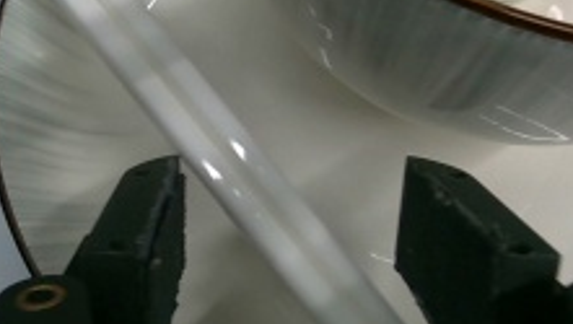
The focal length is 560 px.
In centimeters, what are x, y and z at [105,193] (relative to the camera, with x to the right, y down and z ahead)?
(-4.0, 0.7, 12.2)

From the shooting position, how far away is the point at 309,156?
137 millimetres

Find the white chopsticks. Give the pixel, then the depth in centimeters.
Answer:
[213, 149], 9.0 centimeters

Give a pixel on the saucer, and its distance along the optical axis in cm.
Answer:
[84,115], 12.6 cm

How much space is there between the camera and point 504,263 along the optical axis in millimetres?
70

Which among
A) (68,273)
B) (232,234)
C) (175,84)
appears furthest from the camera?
(232,234)

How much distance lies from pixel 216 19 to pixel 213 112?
0.207 feet

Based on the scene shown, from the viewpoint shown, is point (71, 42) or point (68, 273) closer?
point (68, 273)

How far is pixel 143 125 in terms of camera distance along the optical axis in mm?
134

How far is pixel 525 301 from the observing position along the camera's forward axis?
7.0 cm

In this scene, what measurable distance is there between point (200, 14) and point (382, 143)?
5.9cm

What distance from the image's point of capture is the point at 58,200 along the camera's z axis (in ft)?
0.36

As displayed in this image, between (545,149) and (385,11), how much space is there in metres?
0.08

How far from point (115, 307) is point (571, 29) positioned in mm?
65

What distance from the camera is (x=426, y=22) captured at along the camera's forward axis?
7.7 centimetres

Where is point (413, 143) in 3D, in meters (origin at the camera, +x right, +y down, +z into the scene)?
(0.031, -0.004, 0.140)

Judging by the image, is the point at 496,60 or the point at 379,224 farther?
the point at 379,224

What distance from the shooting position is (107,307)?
68 millimetres

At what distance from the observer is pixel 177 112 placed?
95 millimetres
